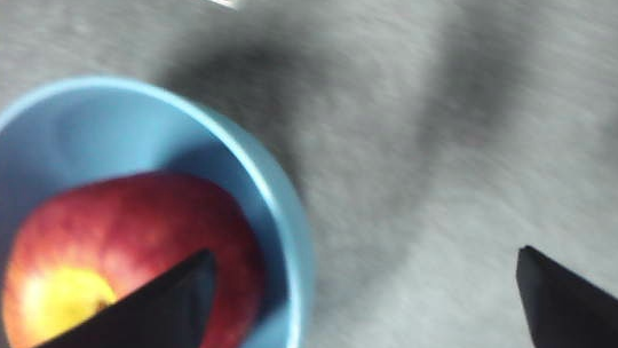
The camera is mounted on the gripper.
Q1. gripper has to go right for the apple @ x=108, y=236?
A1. No.

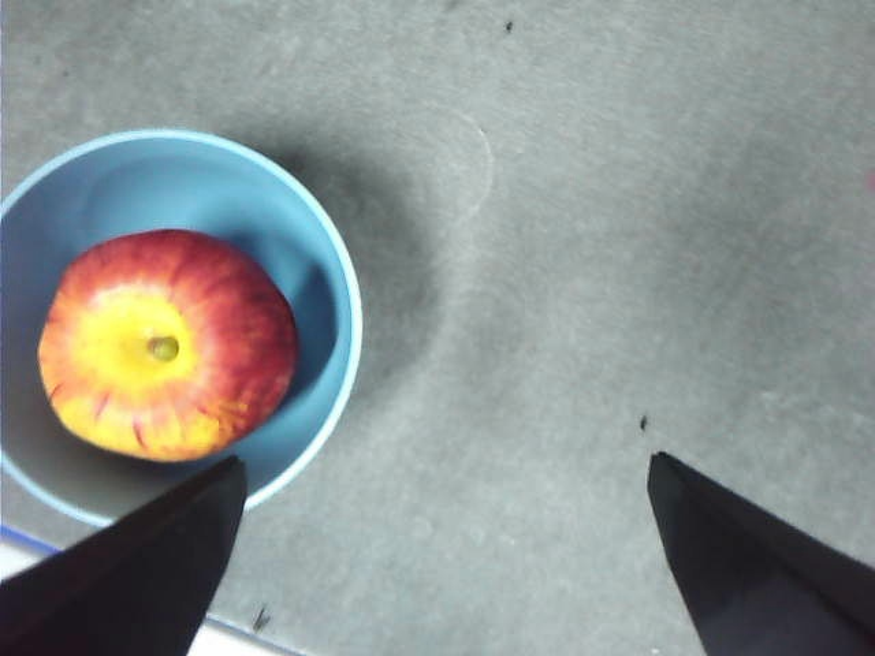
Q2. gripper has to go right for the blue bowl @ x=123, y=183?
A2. No.

